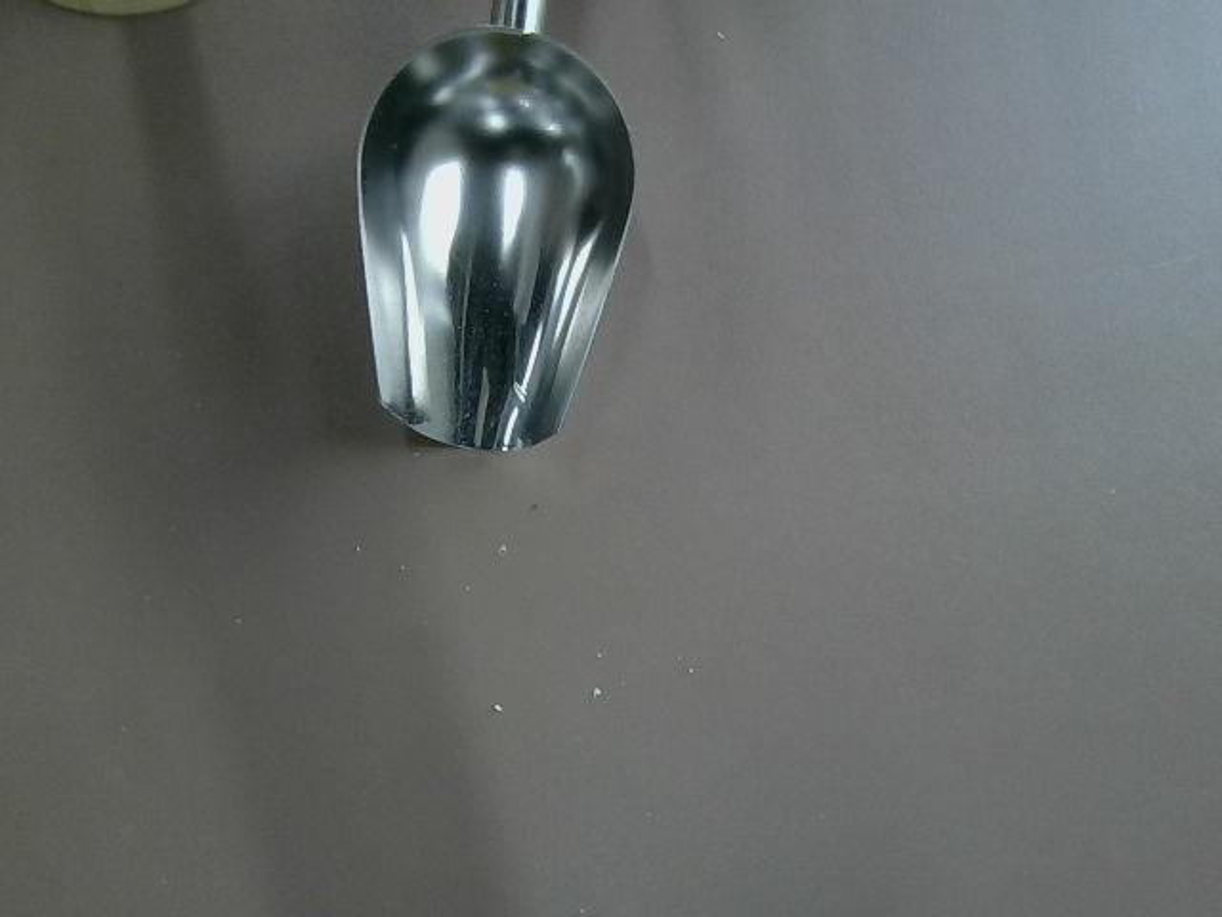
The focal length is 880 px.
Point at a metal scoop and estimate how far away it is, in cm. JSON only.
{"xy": [493, 148], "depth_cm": 31.0}
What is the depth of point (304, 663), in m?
0.345
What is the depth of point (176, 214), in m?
0.342
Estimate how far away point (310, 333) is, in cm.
34.4
